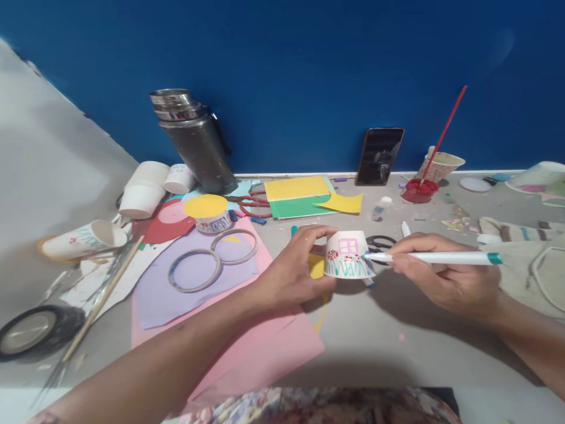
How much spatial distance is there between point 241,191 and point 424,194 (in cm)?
42.1

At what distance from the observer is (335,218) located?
1.253 feet

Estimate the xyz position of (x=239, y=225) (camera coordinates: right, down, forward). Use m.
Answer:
(-0.083, 0.035, 0.379)

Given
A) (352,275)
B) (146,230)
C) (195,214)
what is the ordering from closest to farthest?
(352,275) < (195,214) < (146,230)

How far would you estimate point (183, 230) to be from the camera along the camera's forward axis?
37.4 cm

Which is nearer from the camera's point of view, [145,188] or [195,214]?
[195,214]

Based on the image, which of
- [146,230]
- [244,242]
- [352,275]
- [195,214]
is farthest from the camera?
[146,230]

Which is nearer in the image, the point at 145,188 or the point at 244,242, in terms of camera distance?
the point at 244,242

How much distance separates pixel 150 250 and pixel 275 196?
10.70 inches

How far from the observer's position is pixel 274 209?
0.40 m

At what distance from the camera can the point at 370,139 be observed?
377 millimetres

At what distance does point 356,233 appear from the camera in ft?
0.81

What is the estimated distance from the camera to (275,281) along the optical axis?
8.32 inches

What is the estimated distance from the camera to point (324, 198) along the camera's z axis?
1.350 feet

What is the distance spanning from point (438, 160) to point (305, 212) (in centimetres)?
35.6

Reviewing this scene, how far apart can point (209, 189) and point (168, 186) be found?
81 mm

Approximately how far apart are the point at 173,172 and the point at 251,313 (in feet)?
1.34

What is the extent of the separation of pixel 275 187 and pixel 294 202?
7.9 cm

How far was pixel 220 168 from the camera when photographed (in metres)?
0.39

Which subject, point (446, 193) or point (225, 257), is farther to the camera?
point (446, 193)

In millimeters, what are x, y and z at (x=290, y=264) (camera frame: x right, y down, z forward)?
(10, 80, 213)

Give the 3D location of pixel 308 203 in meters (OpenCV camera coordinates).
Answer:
(0.059, -0.025, 0.403)

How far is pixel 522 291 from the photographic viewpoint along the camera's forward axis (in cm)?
24.4
